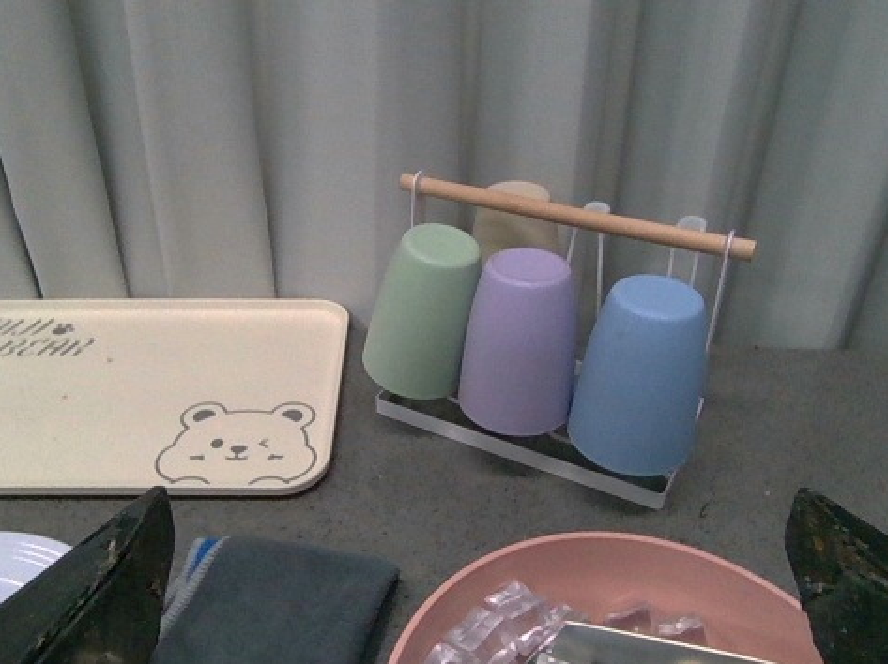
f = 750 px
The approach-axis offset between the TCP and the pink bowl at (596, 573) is 7 in.
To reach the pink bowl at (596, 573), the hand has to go right.
